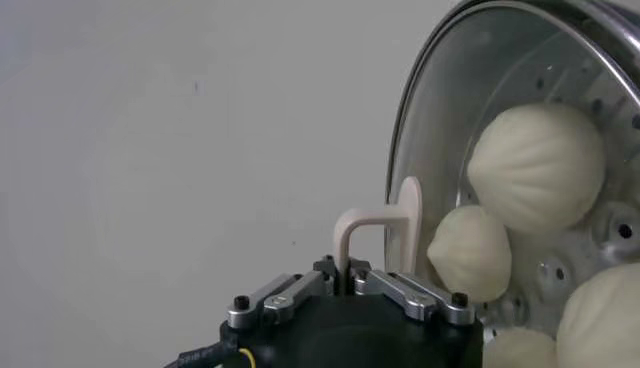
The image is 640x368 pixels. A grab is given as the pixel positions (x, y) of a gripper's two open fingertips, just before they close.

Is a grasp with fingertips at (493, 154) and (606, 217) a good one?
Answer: Yes

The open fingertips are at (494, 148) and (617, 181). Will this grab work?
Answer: Yes

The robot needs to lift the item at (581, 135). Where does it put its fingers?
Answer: [[509, 106], [606, 208]]

